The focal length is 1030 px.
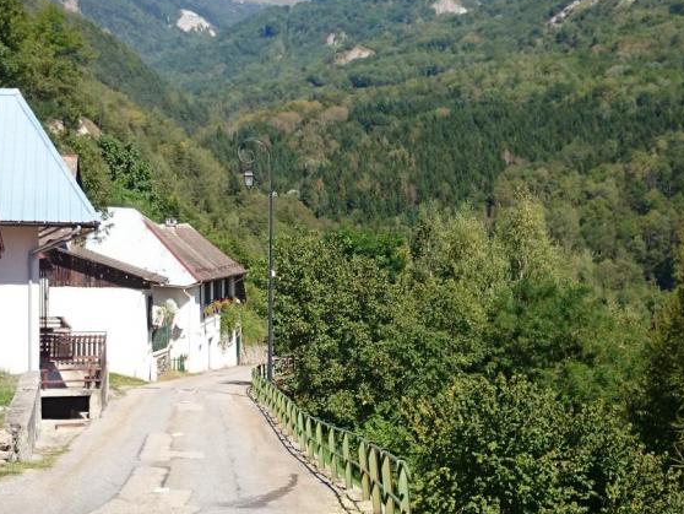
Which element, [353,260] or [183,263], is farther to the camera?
[183,263]

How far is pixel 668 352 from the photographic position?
22.6 m

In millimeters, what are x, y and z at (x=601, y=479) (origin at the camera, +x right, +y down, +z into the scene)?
(4068, 3489, 16403)

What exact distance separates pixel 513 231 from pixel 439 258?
7.33 metres

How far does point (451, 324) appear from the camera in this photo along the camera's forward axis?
34.7m

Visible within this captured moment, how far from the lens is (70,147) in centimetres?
5236

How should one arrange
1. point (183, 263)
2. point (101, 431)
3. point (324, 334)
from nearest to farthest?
1. point (101, 431)
2. point (324, 334)
3. point (183, 263)

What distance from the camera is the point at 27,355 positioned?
1000 inches

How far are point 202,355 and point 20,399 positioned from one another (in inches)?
1254

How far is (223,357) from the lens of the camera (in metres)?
56.3

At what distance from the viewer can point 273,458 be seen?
1975 centimetres

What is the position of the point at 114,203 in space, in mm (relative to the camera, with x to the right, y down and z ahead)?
(-12451, -2949, 55914)

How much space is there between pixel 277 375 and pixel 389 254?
19239 millimetres

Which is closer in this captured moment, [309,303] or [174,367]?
[309,303]

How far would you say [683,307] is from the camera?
24.5 metres

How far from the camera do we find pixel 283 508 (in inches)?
553

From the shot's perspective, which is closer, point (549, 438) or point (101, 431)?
point (549, 438)

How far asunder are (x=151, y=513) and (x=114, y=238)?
32084 millimetres

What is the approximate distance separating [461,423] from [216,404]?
50.2 feet

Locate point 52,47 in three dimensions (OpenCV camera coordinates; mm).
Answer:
(-15613, -11282, 54812)

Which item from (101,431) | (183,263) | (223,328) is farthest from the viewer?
(223,328)

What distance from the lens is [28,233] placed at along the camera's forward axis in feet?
85.8

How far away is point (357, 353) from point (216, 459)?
360 inches
